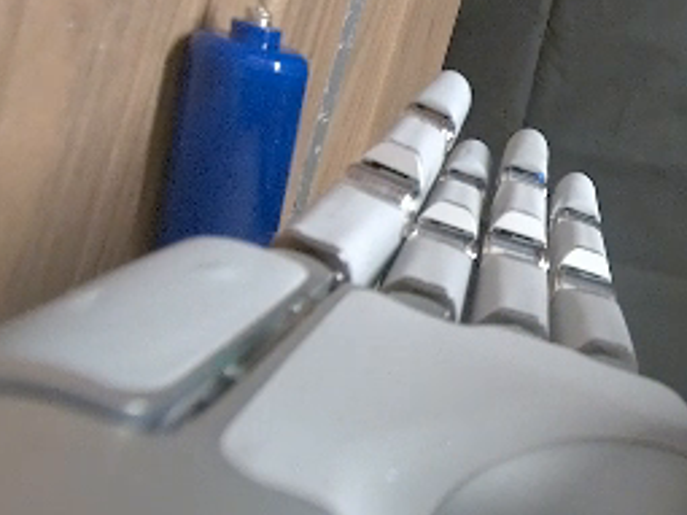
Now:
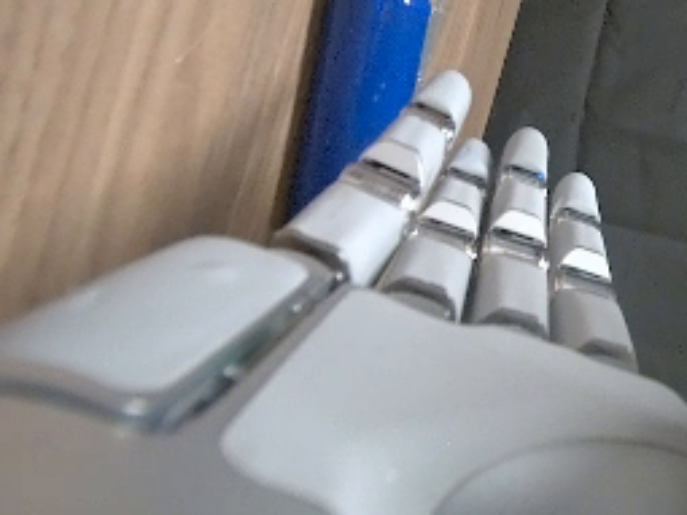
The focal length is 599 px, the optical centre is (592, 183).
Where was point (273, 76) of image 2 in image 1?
[109, 162]
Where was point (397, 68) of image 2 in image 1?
[267, 144]
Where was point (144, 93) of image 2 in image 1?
out of view
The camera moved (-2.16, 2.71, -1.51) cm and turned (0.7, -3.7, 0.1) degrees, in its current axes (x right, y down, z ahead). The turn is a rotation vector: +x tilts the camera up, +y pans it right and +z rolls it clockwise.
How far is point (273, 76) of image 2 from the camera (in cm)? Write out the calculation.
In image 1: (109, 162)
Lens distortion: small, but non-square pixels can throw off triangulation
Estimated depth ≈ 18.9 cm
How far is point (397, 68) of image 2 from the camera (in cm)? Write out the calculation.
In image 1: (267, 144)
Lens distortion: small, but non-square pixels can throw off triangulation
Estimated depth ≈ 21.1 cm
